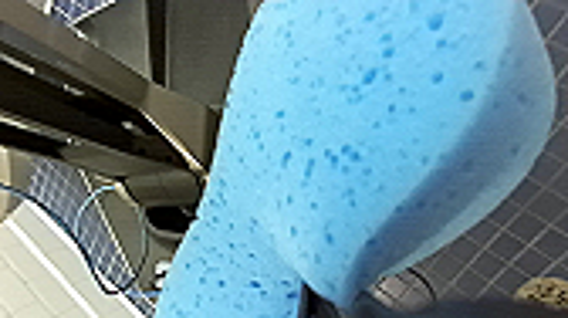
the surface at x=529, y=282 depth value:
55.4cm
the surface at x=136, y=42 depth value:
49.3cm
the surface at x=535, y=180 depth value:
52.9cm
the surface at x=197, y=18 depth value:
49.1cm
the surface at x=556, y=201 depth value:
52.1cm
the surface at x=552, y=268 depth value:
54.0cm
